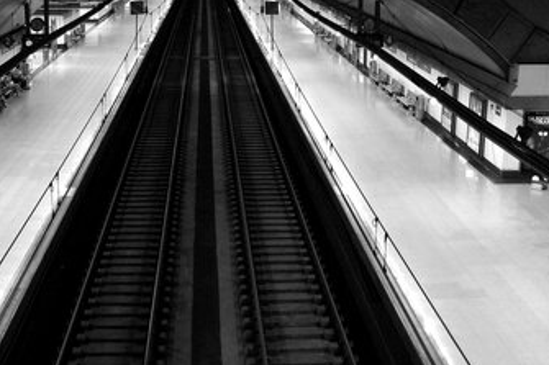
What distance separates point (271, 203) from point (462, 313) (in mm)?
4476

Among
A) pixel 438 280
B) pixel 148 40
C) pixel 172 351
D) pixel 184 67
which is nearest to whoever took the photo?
pixel 172 351

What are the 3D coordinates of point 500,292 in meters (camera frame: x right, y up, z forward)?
(2.74, -1.33, 10.53)

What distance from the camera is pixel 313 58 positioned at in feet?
96.7

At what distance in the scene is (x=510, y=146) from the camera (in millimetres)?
4005

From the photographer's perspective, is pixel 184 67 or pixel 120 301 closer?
pixel 120 301

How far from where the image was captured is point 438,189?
1455 centimetres

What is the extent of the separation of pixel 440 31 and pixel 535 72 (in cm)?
283

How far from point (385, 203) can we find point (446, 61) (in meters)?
4.13

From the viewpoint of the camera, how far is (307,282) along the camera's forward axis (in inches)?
418

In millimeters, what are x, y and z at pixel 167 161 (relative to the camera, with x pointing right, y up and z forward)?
(-2027, 405, 16087)

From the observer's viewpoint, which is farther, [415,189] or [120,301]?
[415,189]

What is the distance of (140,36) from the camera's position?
3250cm

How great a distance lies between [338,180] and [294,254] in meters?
2.94

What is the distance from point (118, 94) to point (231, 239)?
10.3 meters

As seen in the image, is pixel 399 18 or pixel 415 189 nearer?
pixel 415 189

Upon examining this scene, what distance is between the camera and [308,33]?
3721cm

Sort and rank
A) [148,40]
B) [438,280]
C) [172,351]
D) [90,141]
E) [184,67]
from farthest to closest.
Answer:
[148,40]
[184,67]
[90,141]
[438,280]
[172,351]

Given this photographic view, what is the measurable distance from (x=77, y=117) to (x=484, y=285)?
11790 millimetres

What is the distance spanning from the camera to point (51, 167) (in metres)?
15.3

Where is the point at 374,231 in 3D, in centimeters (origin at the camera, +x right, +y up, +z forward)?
(133, -65, 1146)

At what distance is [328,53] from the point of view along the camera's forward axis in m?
30.9

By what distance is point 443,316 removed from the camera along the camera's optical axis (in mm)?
9688
